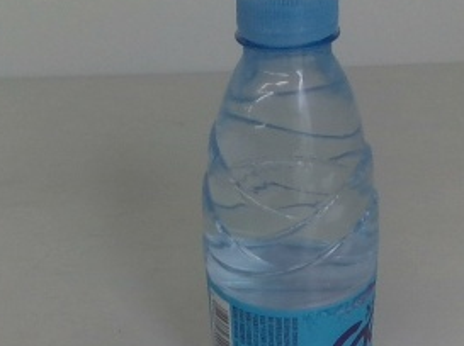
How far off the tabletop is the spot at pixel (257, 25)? Measured up from the tabletop, the spot at pixel (257, 25) is at 0.16 meters.
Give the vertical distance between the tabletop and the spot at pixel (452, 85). Measured up from the tabletop, the spot at pixel (452, 85) is at 0.00 meters.
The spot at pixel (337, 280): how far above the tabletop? The spot at pixel (337, 280) is 0.07 meters above the tabletop.
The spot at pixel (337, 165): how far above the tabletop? Relative to the tabletop, the height of the spot at pixel (337, 165) is 0.11 meters.
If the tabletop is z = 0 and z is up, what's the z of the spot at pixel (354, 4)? The spot at pixel (354, 4) is 0.05 meters above the tabletop.
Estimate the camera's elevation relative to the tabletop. The camera is 0.23 meters above the tabletop.
